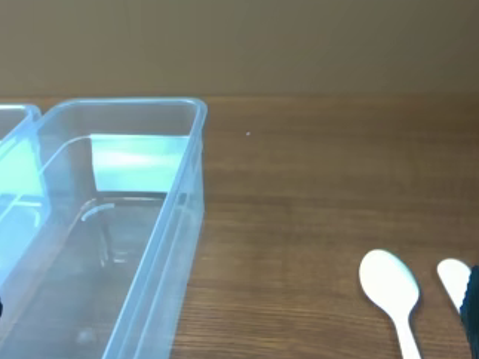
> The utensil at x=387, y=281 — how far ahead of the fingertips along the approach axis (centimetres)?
18.0 cm
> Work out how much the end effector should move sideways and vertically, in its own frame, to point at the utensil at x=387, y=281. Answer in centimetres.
10.7 cm to the right and 17.2 cm down
